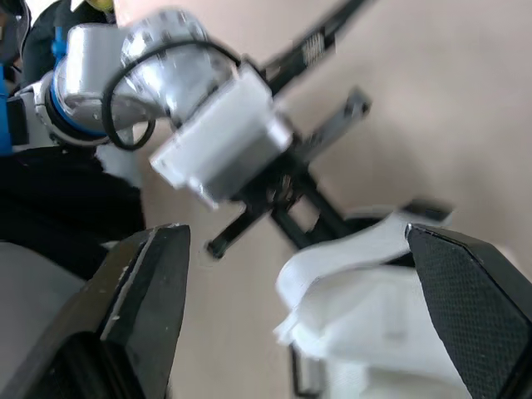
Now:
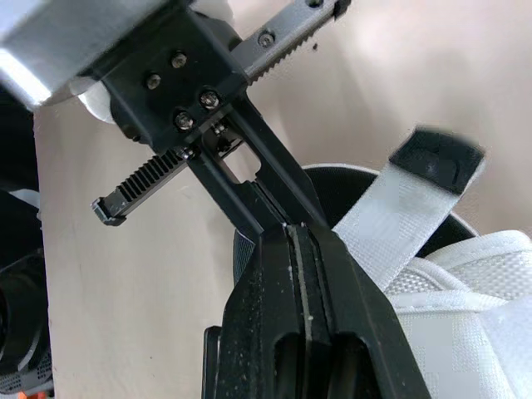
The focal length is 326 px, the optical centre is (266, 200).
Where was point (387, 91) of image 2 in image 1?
[411, 147]
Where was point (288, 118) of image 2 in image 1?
[337, 171]
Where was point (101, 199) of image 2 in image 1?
[212, 237]
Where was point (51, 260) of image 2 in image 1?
hidden
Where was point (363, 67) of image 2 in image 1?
[391, 130]
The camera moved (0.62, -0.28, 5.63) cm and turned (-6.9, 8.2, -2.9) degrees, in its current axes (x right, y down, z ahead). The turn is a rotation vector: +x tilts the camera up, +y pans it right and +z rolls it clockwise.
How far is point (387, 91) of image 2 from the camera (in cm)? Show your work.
Match in image 1: (411, 147)
Lens distortion: small
Without the rotation = (411, 147) rotated by (6.9, -8.2, 2.9) degrees = (364, 116)
Parallax in y = 116 − 91 = 25 px
Pixels from centre = 116 − 200 = -84 px
Depth = (focal length × move down − pixels from centre × move ahead) / parallax = (326 × (-0.28) − (-84) × 5.63) / 25 = (-91.28 − (-472.92)) / 25 = 381.64 / 25 = 15.3 cm
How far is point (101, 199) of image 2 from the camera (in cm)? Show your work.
Match in image 1: (212, 237)
Lens distortion: small
Without the rotation = (212, 237) rotated by (6.9, -8.2, 2.9) degrees = (162, 194)
Parallax in x = 162 − 101 = 61 px
Pixels from centre = 162 − 266 = -104 px
Depth = (focal length × move right − pixels from centre × move ahead) / parallax = (326 × 0.62 − (-104) × 5.63) / 61 = (202.12 − (-585.52)) / 61 = 787.64 / 61 = 12.9 cm
